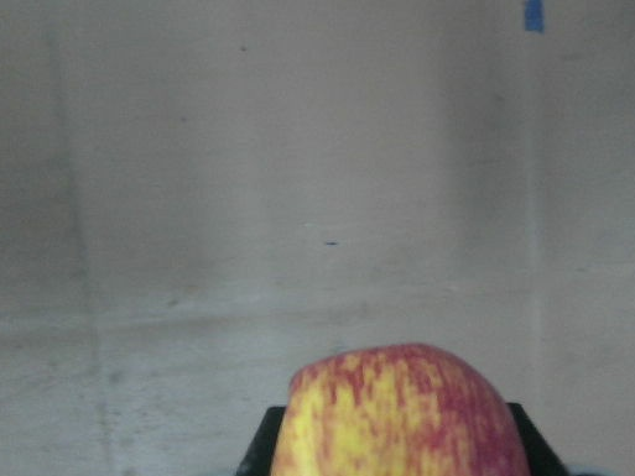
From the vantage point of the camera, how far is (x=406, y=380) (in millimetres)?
124

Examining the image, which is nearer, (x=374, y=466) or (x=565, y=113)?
(x=374, y=466)

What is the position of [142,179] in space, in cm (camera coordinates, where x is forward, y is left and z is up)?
(30.8, 9.2, 3.1)

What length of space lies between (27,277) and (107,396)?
7.8cm

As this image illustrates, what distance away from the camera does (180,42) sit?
296mm

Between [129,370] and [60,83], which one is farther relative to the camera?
[129,370]

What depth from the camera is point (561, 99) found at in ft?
0.971

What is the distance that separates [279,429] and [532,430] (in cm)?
6.1

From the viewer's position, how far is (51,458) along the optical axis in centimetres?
33.3

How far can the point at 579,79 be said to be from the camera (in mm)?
294

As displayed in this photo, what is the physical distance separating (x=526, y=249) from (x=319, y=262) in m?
0.113

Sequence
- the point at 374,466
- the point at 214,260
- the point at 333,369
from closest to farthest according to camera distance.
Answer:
the point at 374,466 < the point at 333,369 < the point at 214,260

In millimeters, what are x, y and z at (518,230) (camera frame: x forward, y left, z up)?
(307, -109, 4)

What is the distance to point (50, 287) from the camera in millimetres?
318

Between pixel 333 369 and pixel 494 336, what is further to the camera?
pixel 494 336

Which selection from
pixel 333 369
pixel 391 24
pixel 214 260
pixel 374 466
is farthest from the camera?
pixel 214 260

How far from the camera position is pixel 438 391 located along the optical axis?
0.121 m

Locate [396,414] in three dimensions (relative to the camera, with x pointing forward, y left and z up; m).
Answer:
(0.115, -0.016, -0.035)

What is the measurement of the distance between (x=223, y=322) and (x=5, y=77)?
16.9 centimetres

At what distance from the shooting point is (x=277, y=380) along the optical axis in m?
0.323

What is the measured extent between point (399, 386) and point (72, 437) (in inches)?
10.70

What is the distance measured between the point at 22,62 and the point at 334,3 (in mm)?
162

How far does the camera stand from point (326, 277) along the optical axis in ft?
1.029
